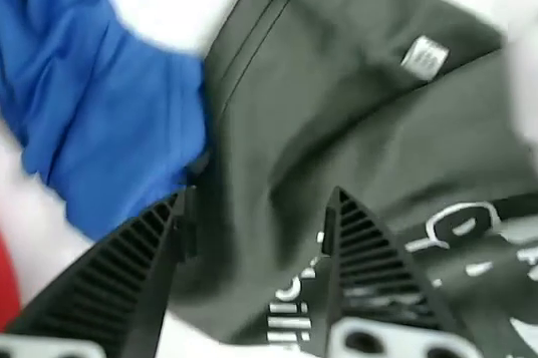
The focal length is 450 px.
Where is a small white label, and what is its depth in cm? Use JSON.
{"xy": [425, 58], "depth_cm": 19.4}
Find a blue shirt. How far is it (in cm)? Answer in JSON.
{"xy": [12, 33], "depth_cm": 18.8}
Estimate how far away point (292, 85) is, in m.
0.198
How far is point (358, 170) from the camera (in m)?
0.185
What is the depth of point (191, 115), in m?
0.189
